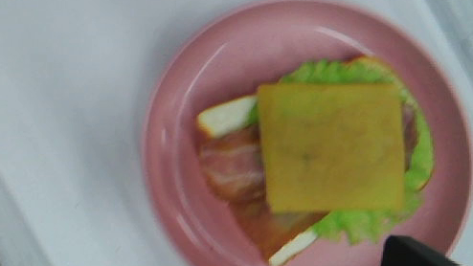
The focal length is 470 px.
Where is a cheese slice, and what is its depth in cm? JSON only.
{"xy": [332, 144], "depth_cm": 28.6}
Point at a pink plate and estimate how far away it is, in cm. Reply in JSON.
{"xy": [262, 40], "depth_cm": 31.3}
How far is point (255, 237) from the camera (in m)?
0.29
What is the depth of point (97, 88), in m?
0.31
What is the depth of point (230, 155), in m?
0.29
